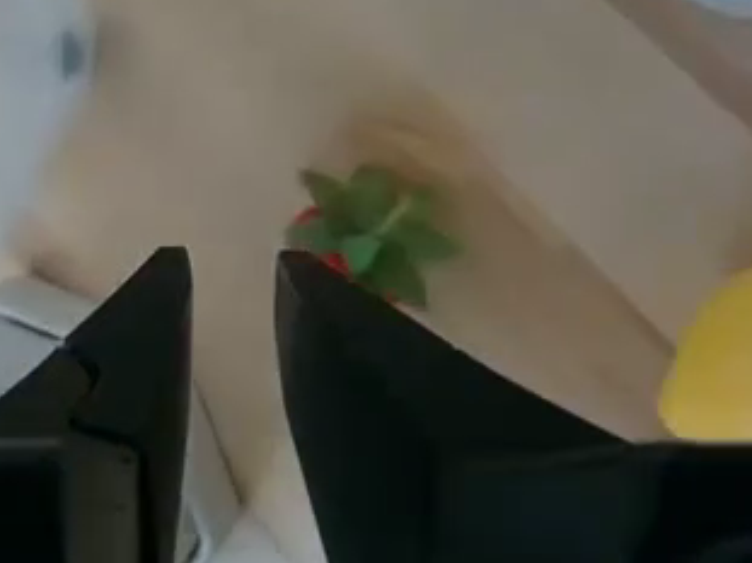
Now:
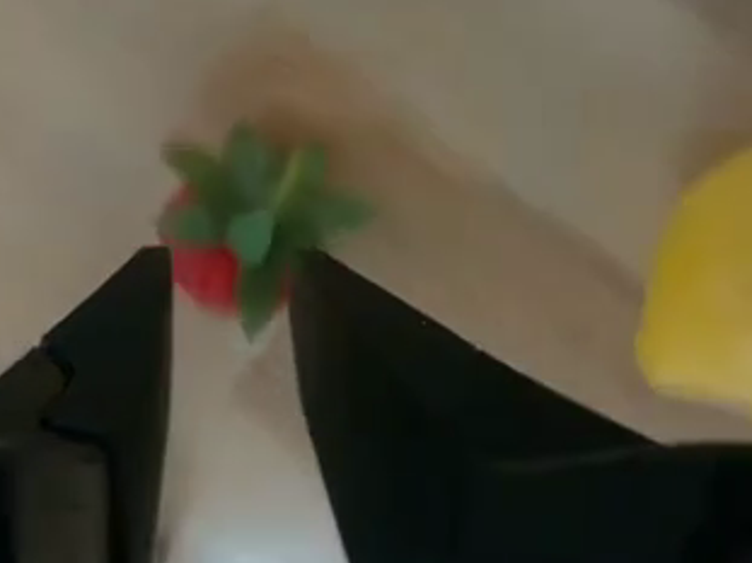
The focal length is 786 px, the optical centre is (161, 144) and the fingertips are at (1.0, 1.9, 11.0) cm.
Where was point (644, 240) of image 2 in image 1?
[683, 312]
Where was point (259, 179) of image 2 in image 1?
[372, 210]
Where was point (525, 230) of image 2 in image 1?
[586, 288]
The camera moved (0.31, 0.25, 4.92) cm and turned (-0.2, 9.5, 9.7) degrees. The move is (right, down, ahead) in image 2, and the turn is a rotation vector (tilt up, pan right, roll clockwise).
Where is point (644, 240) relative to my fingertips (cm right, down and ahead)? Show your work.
Match in image 1: (683, 312)
Lens distortion: small
Without the rotation = (683, 312) rotated by (0.2, -9.5, -9.7) degrees = (531, 222)
Shift in x = 531 - 644 = -113 px
Pixels from centre = 531 - 161 = 370 px
Depth = (focal length · move right - pixels from centre · move ahead) / shift = (786 · 0.31 - 370 · 4.92) / (-113) = (243.66 - 1820.4) / (-113) = -1576.74 / (-113) = 14.0 cm
Right of the camera = (x - centre x) · depth / focal length = (644 - 161) · 14.0 / 786 = 8.6 cm
Down from the camera = (y - centre y) · depth / focal length = (240 - 144) · 14.0 / 786 = 1.7 cm
Offset = (right, down, depth) - fingertips = (8.6, 1.7, 14.0) - (1.0, 1.9, 11.0) = (7.6, -0.2, 3.0) cm
Is that point where the fingertips would close? no
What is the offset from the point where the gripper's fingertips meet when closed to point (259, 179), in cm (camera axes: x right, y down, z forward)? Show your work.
Match in image 1: (372, 210)
Lens distortion: small, but there's too little parallax to triangulate reliably
Depth by eye ≈ 15.4 cm
Right of the camera = (x - centre x) · depth / focal length = (259 - 161) · 15.4 / 786 = 1.9 cm
Down from the camera = (y - centre y) · depth / focal length = (179 - 144) · 15.4 / 786 = 0.7 cm
Offset = (right, down, depth) - fingertips = (1.9, 0.7, 15.4) - (1.0, 1.9, 11.0) = (0.9, -1.2, 4.4) cm
Is that point where the fingertips would close? no
